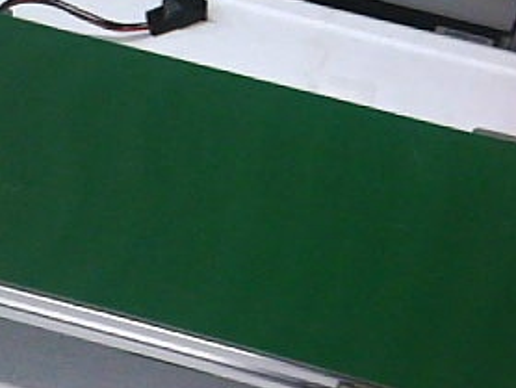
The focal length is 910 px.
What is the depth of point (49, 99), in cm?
40.8
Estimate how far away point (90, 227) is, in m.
0.36
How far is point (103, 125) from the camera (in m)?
0.40
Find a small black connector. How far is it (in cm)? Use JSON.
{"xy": [180, 8], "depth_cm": 56.2}
